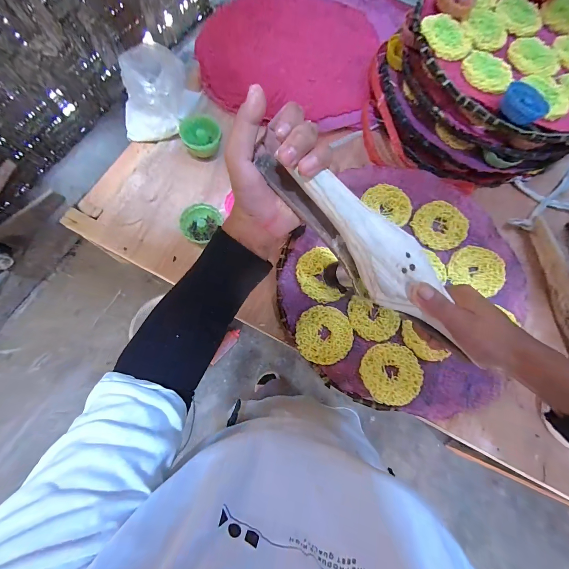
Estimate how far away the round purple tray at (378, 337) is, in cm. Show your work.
Edge pixels: (405, 169), (405, 413)
Actual size ~ 36.0 cm
Size in pixels = 413 - 169 = 244 px
Focal length ~ 270 px
Depth = focal length * actual size / size in pixels = 270 * 36.0 / 244 = 39.8 cm
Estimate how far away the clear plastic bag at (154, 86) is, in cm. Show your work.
Edge pixels: (156, 43), (156, 141)
Actual size ~ 15.7 cm
Size in pixels = 141 - 43 = 98 px
Depth = focal length * actual size / size in pixels = 270 * 15.7 / 98 = 43.3 cm
